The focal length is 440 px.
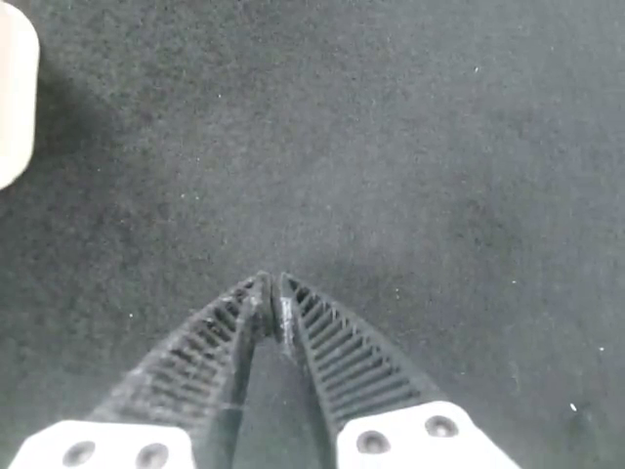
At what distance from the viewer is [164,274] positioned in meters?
0.152

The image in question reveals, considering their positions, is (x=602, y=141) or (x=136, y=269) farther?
(x=602, y=141)

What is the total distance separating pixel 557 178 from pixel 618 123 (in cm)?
4.6

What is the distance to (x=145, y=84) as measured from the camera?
0.538 feet

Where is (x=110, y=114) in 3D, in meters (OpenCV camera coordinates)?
(-0.070, -0.041, 0.159)

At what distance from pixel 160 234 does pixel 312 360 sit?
8.2cm

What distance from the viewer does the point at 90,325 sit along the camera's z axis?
0.144 m

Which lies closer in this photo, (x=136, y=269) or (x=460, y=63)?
(x=136, y=269)

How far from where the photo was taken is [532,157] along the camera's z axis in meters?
0.191

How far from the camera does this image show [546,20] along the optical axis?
20.8 cm

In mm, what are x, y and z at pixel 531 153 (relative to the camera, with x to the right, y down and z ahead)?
(96, -32, 191)

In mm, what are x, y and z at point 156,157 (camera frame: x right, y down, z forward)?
(-54, -25, 159)

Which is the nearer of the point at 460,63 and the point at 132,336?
the point at 132,336

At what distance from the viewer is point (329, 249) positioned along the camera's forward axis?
0.542 ft

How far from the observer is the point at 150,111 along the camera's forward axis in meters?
0.162

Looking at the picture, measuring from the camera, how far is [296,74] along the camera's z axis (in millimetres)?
177

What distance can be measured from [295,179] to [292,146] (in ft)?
0.044

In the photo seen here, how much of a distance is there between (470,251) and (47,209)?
6.09 inches

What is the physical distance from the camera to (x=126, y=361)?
144 mm

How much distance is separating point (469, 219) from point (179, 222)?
113 mm

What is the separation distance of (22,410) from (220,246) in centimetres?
7.8
